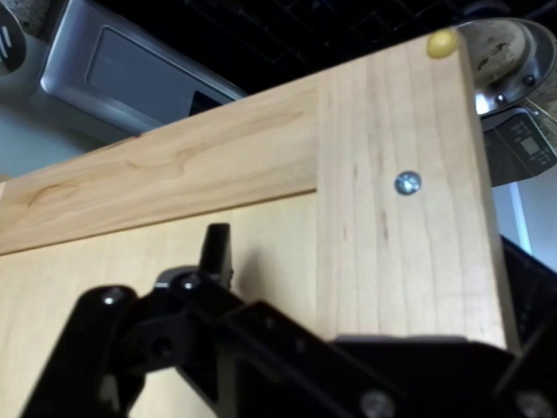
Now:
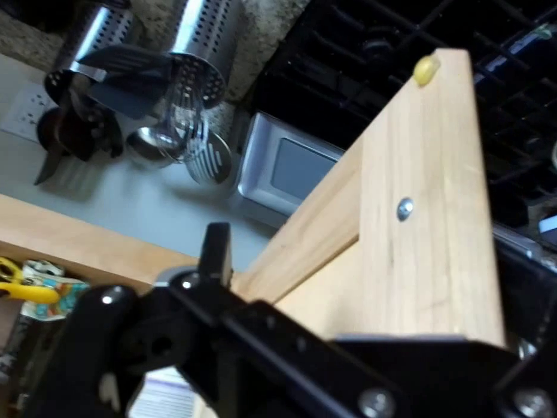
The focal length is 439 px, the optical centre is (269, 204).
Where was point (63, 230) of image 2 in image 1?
out of view
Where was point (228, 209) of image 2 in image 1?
[33, 113]
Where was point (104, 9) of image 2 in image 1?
out of view
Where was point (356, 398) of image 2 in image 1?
on the gripper
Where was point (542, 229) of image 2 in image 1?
hidden
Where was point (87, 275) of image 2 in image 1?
out of view
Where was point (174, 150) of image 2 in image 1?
out of view
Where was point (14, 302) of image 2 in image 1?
out of view
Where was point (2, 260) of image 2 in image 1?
out of view
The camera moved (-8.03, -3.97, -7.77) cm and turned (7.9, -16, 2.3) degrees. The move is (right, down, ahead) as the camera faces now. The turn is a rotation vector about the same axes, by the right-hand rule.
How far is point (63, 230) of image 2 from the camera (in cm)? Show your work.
In image 1: out of view, so can't triangulate
Depth by eye ≈ 41.0 cm
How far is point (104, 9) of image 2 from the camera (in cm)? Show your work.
In image 1: out of view, so can't triangulate
Depth by eye ≈ 74.9 cm
